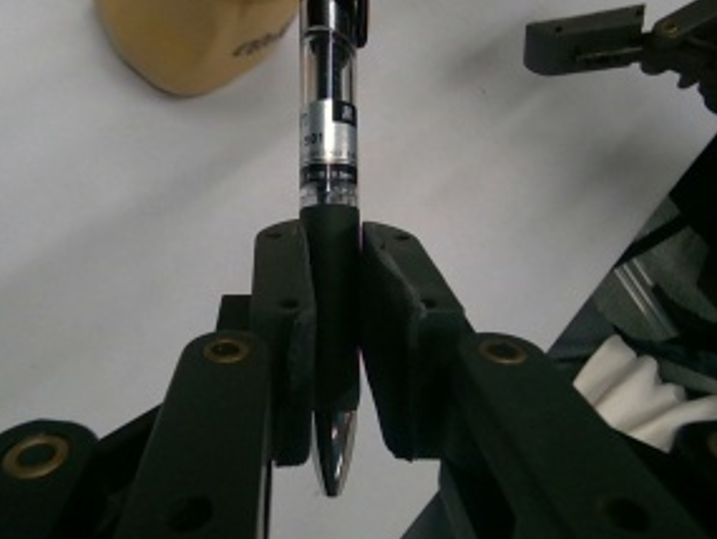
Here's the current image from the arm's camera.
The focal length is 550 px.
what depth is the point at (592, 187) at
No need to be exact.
about 33 cm
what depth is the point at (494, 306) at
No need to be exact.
about 27 cm
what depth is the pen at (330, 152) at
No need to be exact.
about 10 cm
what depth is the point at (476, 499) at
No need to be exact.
about 7 cm
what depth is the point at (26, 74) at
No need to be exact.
about 19 cm
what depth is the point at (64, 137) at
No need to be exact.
about 19 cm
